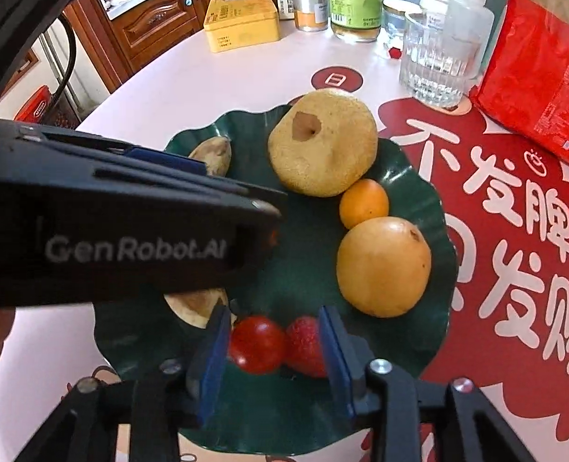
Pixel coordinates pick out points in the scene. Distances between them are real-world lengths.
[request] How far does the spot at pixel (x=444, y=109) sit from the spot at pixel (x=355, y=347)?
[reply] Roughly 27.5 cm.
[request] Work out how far the spot at pixel (x=355, y=347) is from the camera's viewpoint.
[reply] Roughly 9.1 cm.
[request] Who's closer to the camera, the spot at pixel (x=418, y=203) or the spot at pixel (x=296, y=446)?
[reply] The spot at pixel (x=296, y=446).
[request] Which one is farther, camera-wise: the spot at pixel (x=326, y=298) or the spot at pixel (x=444, y=109)?
[reply] The spot at pixel (x=444, y=109).
[request] Give me the range from the camera to the spot at pixel (x=418, y=442).
[reply] Roughly 4.6 cm.
[request] I want to know how far the spot at pixel (x=409, y=412) is from the camera.
[reply] Roughly 5.6 cm.
[request] Please determine how far apart the spot at pixel (x=326, y=298) and the spot at pixel (x=418, y=442) are.
[reply] Roughly 11.9 cm.
